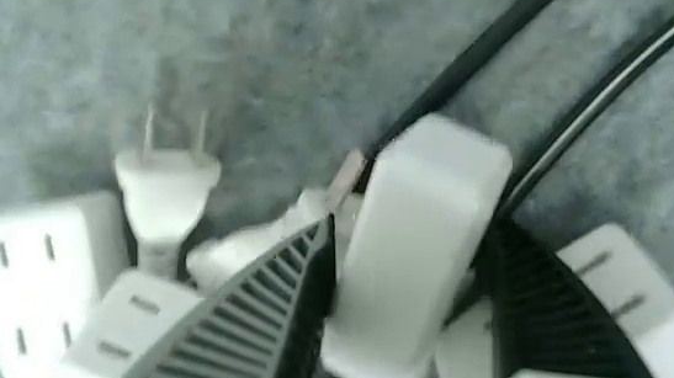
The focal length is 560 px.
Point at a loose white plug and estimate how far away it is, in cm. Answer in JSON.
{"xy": [166, 191], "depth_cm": 14.0}
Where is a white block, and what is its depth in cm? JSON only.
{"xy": [425, 184], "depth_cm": 10.4}
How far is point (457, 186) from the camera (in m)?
0.104
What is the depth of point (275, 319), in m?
0.093
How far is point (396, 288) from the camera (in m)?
0.107
